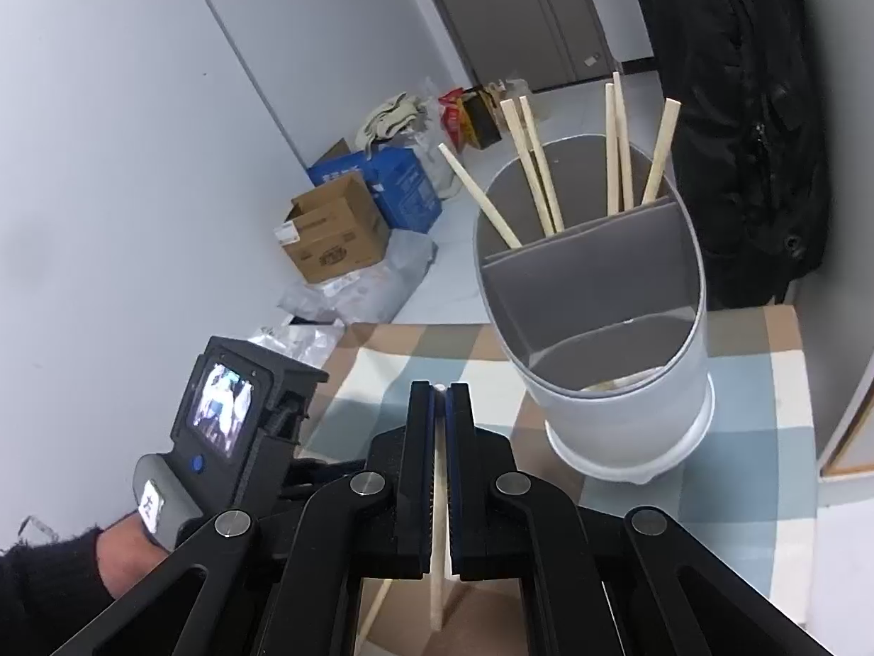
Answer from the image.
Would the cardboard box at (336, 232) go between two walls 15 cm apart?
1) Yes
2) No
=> 2)
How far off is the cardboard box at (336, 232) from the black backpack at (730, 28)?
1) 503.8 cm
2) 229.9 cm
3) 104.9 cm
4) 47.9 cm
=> 3)
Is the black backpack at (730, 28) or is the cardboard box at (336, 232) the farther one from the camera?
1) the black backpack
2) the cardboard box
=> 2)
